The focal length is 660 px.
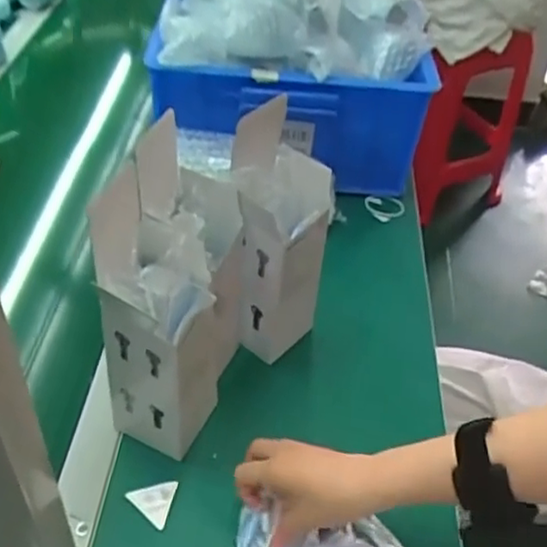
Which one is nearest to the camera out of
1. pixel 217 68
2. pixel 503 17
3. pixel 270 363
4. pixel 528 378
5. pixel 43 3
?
pixel 270 363

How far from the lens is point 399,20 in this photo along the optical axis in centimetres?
82.9

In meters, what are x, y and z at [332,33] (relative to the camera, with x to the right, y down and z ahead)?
(0.067, -0.272, 0.764)

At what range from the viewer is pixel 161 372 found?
495 millimetres

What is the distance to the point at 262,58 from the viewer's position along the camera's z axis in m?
0.786

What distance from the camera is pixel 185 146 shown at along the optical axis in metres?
0.790

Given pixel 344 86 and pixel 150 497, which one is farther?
pixel 344 86

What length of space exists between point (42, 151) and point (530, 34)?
141.7 cm

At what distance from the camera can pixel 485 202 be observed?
2336 mm

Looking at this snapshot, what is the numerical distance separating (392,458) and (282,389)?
0.869 feet

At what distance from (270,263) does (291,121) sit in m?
0.283

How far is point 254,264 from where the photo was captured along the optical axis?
1.933 ft

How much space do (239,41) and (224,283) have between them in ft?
0.984

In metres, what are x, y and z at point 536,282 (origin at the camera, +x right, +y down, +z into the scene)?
(0.767, 0.028, 1.968)

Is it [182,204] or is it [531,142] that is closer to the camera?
[182,204]

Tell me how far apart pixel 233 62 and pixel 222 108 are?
5.2 cm

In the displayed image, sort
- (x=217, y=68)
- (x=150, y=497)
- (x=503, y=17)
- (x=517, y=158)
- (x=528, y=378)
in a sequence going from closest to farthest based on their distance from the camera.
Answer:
(x=150, y=497) < (x=217, y=68) < (x=528, y=378) < (x=503, y=17) < (x=517, y=158)

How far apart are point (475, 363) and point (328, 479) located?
104.5cm

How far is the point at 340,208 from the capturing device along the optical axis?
84.0 cm

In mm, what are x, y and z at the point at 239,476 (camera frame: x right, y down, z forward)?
(-26, 160, 518)

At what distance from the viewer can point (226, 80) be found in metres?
0.755

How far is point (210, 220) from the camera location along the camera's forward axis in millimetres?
566

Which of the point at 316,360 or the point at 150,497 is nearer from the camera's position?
the point at 150,497
